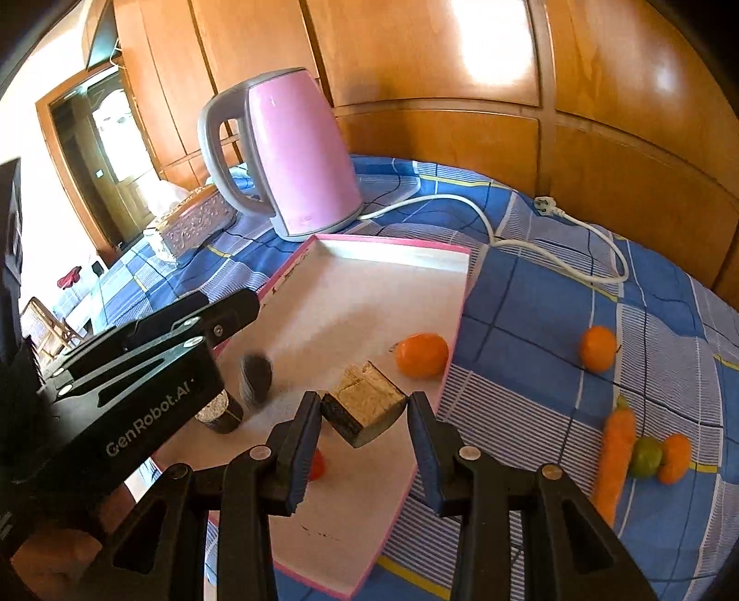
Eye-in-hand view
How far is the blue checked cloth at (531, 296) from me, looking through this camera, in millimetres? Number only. 241
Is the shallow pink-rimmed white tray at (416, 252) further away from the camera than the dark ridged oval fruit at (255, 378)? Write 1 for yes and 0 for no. 1
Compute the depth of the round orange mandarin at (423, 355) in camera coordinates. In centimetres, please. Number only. 19.1
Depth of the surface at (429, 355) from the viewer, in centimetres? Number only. 19.1
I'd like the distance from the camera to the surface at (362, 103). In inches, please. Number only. 15.6
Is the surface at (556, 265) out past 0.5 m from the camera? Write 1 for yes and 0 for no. 0
